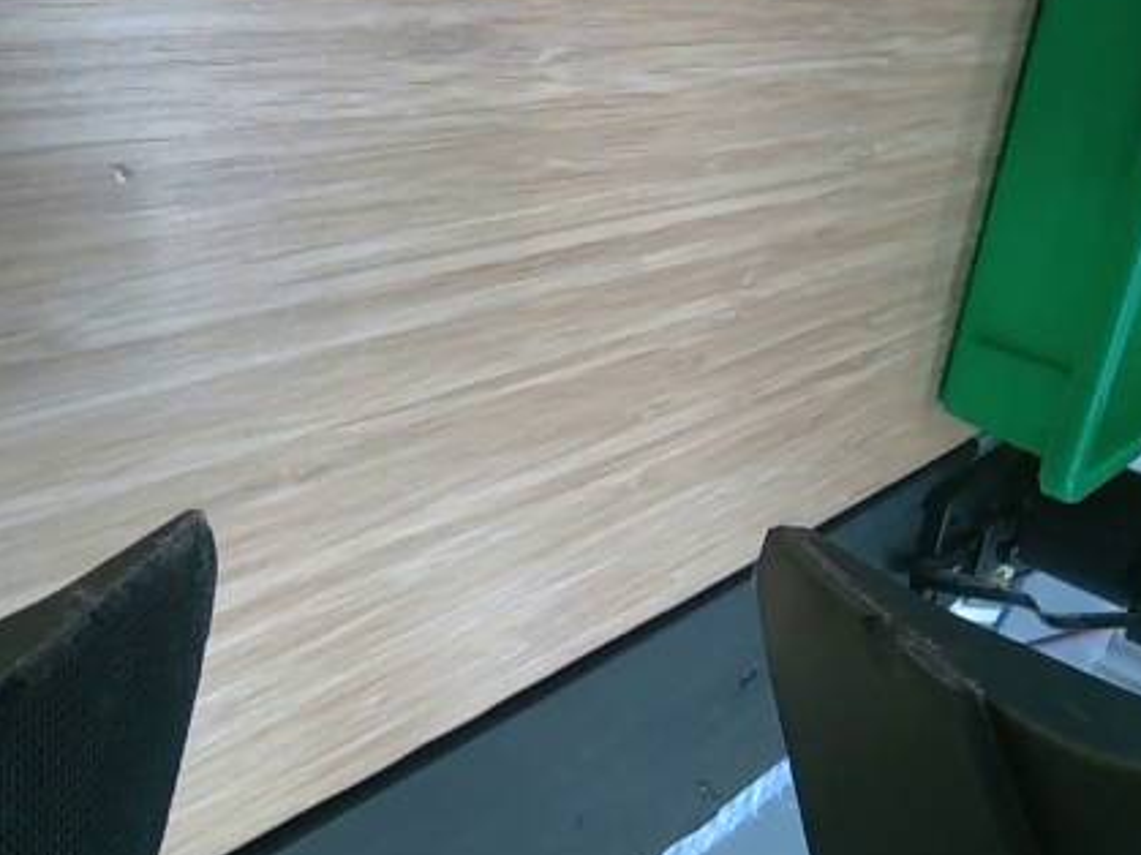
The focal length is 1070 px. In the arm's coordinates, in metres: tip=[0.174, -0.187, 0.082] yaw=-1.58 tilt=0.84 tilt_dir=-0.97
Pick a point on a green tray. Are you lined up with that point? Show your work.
Green tray: pixel (1112, 314)
Going straight down, the gripper lands at: (231, 377)
Gap right in the image ≈ 0.292 m
Gap up in the image ≈ -0.045 m, ignoring height (the point only appears above the landing spot because of the viewpoint)
Image right, in the arm's axes = (cos(yaw), sin(yaw)) = (cos(-1.58), sin(-1.58)) = (-0.009, -1.000)
Image up, in the arm's axes = (-sin(yaw), cos(yaw)) = (1.000, -0.009)
Move = gap right × image right + gap up × image up = 0.292 × (-0.009, -1.000) + (-0.045) × (1.000, -0.009) = (-0.048, -0.292) m
Goal = tip + move = (0.174, -0.187) + (-0.048, -0.292) = (0.126, -0.479) m
Distance to move = √((-0.048)² + (-0.292)²) = 0.296 m
Lined up (within 0.02 m)? 0.296 ≥ 0.02, so no
